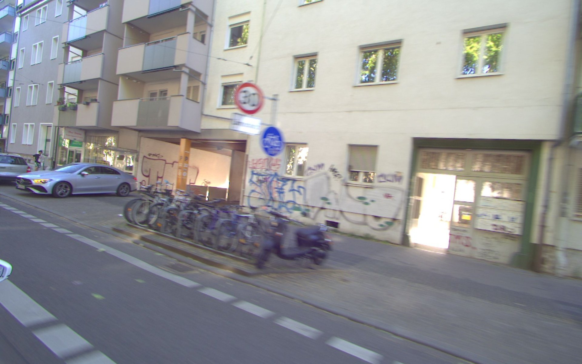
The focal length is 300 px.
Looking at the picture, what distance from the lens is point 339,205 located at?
10875 mm

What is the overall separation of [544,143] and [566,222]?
208 cm

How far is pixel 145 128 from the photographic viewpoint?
16.6 metres

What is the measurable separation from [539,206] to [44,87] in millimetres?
33421

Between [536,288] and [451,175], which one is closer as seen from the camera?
[536,288]

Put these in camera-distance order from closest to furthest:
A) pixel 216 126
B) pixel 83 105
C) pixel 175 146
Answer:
pixel 216 126 < pixel 175 146 < pixel 83 105

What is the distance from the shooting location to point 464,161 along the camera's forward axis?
939 cm

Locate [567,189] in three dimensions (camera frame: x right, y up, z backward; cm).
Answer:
(706, 1, -767)

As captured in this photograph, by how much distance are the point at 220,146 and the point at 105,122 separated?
25.1 feet

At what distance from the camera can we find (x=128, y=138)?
18.6m

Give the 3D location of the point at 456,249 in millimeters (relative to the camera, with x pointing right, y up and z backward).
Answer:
(5142, -1799, -9379)

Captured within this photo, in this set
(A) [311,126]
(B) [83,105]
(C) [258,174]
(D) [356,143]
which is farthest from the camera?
(B) [83,105]

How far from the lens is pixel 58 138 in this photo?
23.6 meters

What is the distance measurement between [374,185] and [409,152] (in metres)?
1.53

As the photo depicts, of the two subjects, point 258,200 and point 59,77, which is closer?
point 258,200

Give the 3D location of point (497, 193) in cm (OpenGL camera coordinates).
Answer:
(610, -11, -891)

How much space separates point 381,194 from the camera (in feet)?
33.1

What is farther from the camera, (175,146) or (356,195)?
(175,146)

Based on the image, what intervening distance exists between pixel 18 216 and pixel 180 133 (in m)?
8.99

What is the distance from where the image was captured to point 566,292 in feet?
20.8

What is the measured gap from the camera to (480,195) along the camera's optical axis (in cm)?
914

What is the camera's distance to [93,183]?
12.9 metres

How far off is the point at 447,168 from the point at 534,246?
3.05 m
